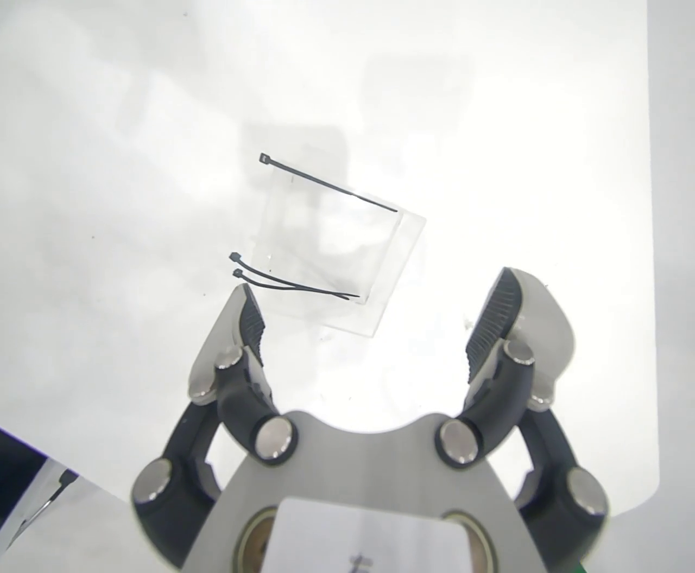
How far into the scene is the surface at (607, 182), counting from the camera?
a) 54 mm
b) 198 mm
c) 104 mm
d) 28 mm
b

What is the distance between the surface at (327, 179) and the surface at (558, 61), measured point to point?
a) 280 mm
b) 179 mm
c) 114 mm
b

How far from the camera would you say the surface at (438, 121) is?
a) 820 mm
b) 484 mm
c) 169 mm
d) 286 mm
c

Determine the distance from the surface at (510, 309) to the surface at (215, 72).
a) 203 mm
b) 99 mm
a

